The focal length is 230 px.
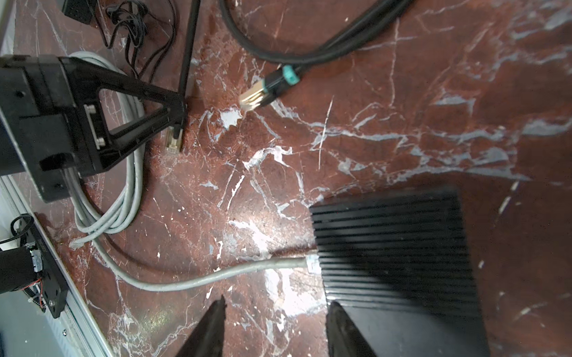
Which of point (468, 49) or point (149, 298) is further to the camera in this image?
point (149, 298)

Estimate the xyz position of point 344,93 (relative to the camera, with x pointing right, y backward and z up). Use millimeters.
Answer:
(35, -141, 48)

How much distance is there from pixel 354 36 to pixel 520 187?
105 mm

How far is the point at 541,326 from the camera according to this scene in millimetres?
109

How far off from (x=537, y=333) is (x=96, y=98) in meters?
0.254

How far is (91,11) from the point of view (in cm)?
26.0

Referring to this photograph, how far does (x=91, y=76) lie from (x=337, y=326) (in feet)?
0.569

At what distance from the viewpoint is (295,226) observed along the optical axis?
0.161m

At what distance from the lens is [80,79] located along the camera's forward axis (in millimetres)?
123

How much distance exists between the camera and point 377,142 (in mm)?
135

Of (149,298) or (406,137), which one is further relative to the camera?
(149,298)

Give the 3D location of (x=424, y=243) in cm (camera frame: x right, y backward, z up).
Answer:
(5.9, -10.3, -2.6)

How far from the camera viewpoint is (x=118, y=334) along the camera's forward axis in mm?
281

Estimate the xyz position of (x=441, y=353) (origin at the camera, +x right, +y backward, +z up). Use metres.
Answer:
(0.067, -0.103, -0.070)

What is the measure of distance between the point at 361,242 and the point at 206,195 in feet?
0.444

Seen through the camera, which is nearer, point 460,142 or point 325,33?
point 460,142

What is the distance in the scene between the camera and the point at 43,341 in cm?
40.6

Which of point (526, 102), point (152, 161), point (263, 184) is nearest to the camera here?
point (526, 102)

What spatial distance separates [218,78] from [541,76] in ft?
0.608

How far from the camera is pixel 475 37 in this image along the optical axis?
0.114 metres

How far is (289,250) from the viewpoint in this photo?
164 millimetres

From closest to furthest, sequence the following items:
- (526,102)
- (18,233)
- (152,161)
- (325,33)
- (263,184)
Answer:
(526,102)
(325,33)
(263,184)
(152,161)
(18,233)

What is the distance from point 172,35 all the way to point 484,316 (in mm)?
285
